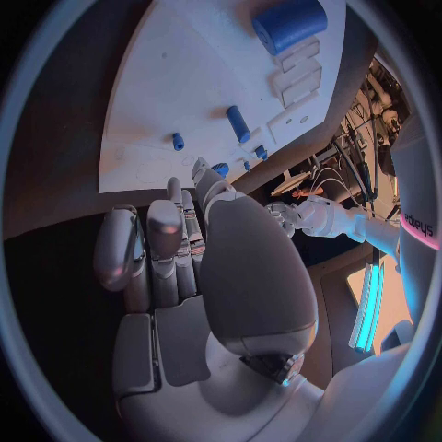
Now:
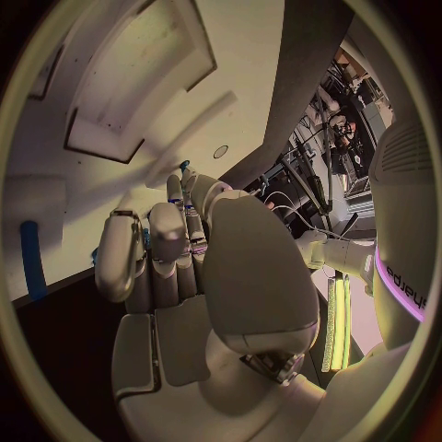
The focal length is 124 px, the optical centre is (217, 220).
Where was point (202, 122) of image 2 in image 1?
[303, 103]
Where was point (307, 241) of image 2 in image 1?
[352, 213]
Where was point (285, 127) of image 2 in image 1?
[341, 110]
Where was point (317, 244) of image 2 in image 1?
[360, 218]
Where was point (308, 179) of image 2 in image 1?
[358, 165]
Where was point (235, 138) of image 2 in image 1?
[311, 114]
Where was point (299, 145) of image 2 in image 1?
[351, 130]
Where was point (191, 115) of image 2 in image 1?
[301, 99]
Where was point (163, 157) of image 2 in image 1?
[283, 115]
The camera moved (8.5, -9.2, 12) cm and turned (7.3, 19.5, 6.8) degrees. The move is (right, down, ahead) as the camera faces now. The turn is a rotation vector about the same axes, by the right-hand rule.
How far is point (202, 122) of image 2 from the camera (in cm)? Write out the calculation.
In image 1: (303, 103)
Lens distortion: too large to triangulate
Depth by eye ≈ 9.3 cm
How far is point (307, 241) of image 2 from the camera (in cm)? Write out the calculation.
In image 1: (352, 213)
Lens distortion: too large to triangulate
Depth by eye ≈ 40.0 cm
